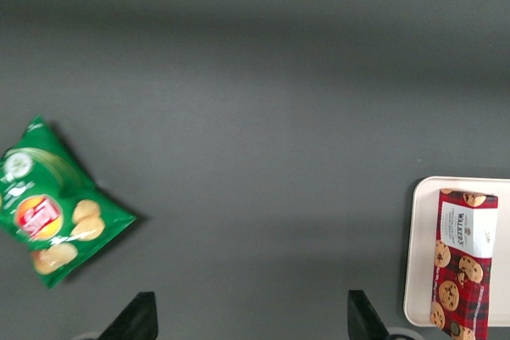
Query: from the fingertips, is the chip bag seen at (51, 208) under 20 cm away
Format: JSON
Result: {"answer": false}
